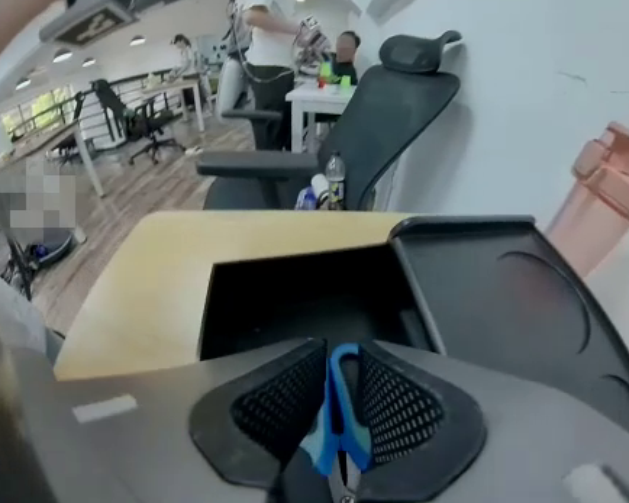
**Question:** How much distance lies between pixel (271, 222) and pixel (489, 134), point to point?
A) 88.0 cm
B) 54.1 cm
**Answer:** B

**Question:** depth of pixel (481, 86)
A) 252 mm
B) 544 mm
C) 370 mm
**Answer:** C

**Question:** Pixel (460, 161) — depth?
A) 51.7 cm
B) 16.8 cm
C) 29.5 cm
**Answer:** A

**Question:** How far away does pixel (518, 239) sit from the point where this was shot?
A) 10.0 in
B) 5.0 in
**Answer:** B

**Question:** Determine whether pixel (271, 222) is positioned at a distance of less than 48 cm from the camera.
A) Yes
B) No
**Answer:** A

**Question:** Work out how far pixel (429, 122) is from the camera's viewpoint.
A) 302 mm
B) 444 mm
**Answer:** B

